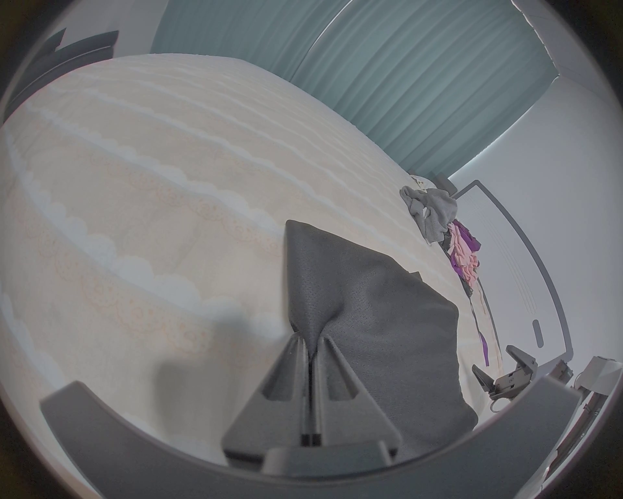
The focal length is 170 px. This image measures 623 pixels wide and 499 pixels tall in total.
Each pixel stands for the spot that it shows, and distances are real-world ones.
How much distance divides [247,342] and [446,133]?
1.908 metres

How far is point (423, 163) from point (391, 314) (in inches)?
70.72

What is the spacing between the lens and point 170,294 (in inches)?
2.82

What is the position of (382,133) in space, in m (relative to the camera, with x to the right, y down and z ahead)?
(0.613, -1.004, 1.211)

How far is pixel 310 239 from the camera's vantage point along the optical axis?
134 millimetres

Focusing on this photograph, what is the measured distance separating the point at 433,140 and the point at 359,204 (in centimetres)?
163.4

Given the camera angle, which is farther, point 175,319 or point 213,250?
point 213,250

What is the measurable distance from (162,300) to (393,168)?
949mm

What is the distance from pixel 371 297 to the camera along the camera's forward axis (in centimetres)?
14.0

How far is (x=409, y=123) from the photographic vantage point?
1089 millimetres

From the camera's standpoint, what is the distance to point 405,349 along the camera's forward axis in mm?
135

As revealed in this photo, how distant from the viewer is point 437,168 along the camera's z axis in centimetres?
132.8

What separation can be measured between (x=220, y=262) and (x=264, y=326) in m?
0.047

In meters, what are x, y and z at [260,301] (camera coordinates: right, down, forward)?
(-0.031, 0.032, 0.100)

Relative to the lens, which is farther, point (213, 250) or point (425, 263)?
point (425, 263)

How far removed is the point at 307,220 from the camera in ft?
0.533

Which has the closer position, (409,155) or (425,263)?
(425,263)

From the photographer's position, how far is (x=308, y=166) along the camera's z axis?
0.735ft

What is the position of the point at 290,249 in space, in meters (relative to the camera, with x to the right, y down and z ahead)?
(-0.016, 0.000, 0.127)

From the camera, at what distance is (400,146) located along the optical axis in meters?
1.258

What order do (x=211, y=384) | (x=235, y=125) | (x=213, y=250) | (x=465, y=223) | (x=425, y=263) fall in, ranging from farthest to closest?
(x=465, y=223) → (x=425, y=263) → (x=235, y=125) → (x=213, y=250) → (x=211, y=384)

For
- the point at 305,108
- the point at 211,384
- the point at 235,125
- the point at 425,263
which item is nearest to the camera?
the point at 211,384

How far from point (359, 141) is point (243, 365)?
77.6cm
